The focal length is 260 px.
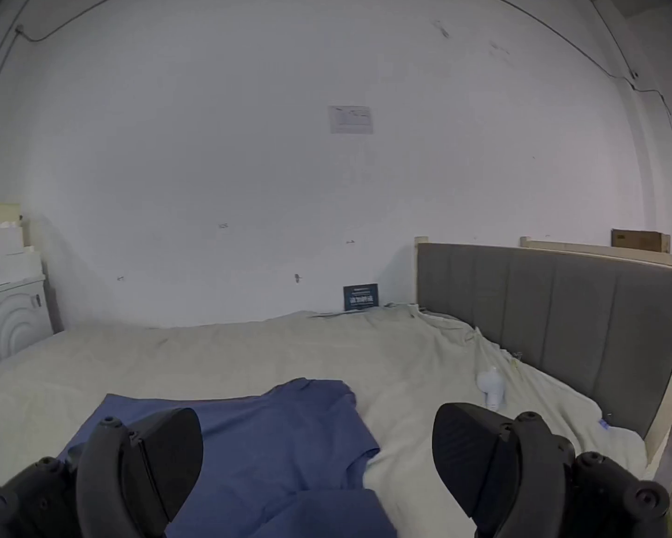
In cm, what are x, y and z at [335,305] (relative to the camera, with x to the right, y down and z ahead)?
(-0.4, 17.8, 130.4)

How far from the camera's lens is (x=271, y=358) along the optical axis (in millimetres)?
755

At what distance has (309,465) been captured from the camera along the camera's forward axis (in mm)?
336

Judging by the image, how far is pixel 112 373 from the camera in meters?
0.588

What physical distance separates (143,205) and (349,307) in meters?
1.199

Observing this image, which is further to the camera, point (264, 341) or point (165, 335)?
point (165, 335)

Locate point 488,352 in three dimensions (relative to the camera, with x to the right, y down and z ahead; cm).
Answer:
(41.0, 21.5, 61.0)

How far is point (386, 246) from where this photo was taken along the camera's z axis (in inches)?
51.89

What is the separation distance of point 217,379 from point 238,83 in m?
1.379

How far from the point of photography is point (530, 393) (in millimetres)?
426

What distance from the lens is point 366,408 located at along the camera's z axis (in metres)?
0.493

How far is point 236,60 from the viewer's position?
1087 mm

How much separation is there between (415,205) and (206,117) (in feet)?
3.854

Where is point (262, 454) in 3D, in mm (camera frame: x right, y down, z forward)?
(-118, 307, 355)

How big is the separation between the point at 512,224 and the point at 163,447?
184.5cm

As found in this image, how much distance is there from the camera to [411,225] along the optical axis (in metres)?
1.328

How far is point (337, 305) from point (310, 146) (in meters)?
0.800

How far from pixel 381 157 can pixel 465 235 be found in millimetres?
636

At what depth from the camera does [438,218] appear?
134.9 centimetres

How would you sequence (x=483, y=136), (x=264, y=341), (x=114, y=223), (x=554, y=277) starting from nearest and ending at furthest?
(x=554, y=277) → (x=264, y=341) → (x=114, y=223) → (x=483, y=136)

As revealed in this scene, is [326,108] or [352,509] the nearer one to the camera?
[352,509]

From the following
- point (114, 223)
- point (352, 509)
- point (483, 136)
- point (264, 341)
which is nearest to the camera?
point (352, 509)
